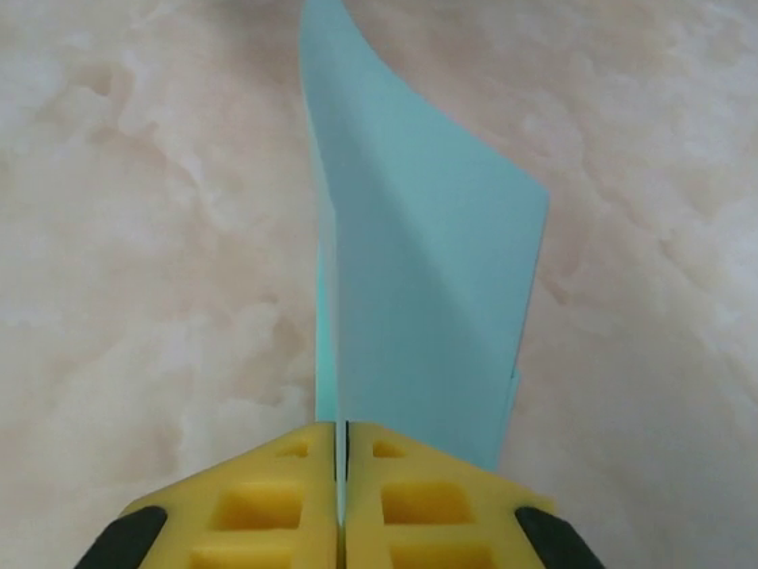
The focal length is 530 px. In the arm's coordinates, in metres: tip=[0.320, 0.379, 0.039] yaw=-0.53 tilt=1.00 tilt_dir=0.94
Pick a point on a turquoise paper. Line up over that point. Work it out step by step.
Turquoise paper: at (422, 260)
Spot straight below the gripper: (323, 474)
Error right in the image ≈ 0.026 m
Error up in the image ≈ 0.055 m
Image right, in the arm's axes = (cos(yaw), sin(yaw)) = (cos(-0.53), sin(-0.53)) = (0.863, -0.506)
Image up, in the arm's axes = (-sin(yaw), cos(yaw)) = (0.506, 0.863)
Move = error right × image right + error up × image up = 0.026 × (0.863, -0.506) + 0.055 × (0.506, 0.863) = (0.050, 0.034) m
New position = tip + move = (0.320, 0.379) + (0.050, 0.034) = (0.370, 0.413) m
Length of the move = √(0.050² + 0.034²) = 0.060 m
Lined up before moving (within 0.02 m)? 0.060 ≥ 0.02, so no
